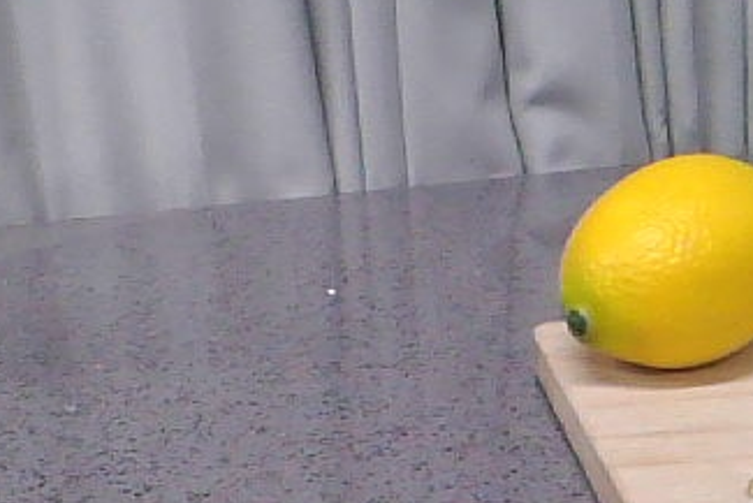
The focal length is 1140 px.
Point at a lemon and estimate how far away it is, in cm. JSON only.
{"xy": [682, 258], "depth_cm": 35.0}
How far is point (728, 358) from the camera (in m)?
0.386
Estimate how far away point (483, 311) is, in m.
0.510
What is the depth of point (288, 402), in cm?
43.4
